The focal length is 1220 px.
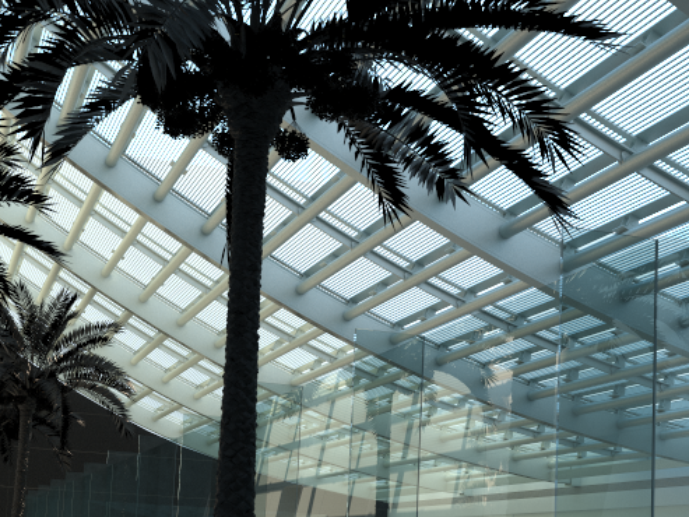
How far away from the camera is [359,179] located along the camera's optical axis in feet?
51.0

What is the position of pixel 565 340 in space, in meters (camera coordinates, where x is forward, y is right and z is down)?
(5.62, 1.02, 0.38)

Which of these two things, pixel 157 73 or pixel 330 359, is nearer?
pixel 157 73

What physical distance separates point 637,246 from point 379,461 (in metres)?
2.97

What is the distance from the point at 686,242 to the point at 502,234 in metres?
10.2

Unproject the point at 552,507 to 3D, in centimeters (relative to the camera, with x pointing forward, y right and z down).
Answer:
(646, 112, 134)

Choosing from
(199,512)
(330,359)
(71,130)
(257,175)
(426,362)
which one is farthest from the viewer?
(330,359)

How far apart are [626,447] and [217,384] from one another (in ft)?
82.1

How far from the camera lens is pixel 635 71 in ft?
38.1

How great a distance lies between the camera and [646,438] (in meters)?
5.65

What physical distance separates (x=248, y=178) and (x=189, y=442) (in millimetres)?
5408

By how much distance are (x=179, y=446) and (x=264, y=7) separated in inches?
336

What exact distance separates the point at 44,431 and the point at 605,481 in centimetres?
3040

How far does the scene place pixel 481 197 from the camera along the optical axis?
1596cm

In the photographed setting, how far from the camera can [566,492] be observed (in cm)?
545

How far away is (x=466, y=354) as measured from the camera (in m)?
7.80

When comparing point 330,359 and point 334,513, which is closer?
point 334,513

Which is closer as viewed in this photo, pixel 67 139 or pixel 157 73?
pixel 157 73

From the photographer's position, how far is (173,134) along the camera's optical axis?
30.6ft

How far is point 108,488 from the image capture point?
1864 cm

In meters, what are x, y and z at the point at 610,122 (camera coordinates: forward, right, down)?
(13.19, 2.81, -1.41)

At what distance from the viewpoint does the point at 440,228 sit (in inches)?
617

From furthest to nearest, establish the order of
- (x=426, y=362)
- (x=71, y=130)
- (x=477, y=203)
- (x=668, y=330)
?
(x=477, y=203) → (x=71, y=130) → (x=426, y=362) → (x=668, y=330)
